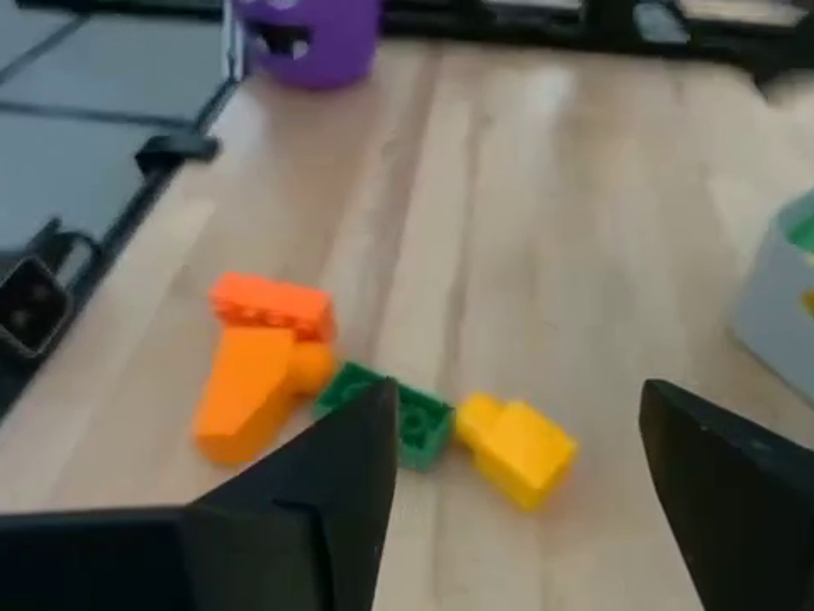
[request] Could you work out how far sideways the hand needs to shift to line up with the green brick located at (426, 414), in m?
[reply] That's 0.04 meters to the left.
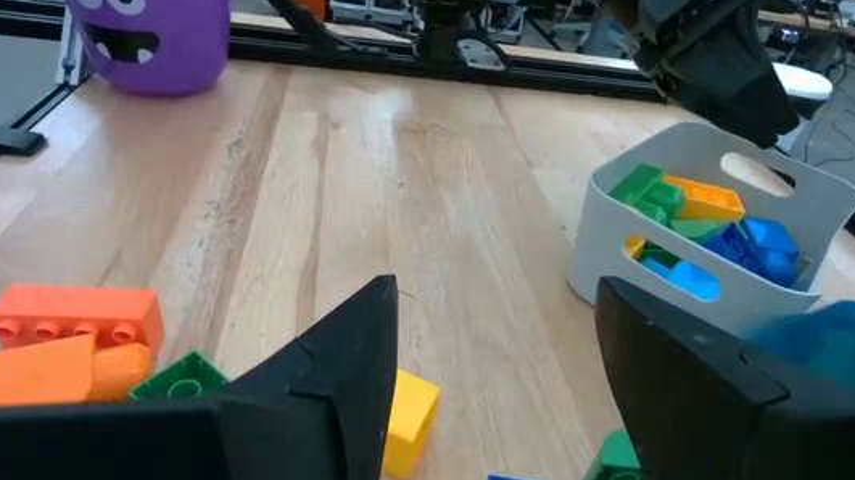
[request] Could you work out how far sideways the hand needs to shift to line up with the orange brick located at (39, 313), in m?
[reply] That's 0.19 meters to the left.
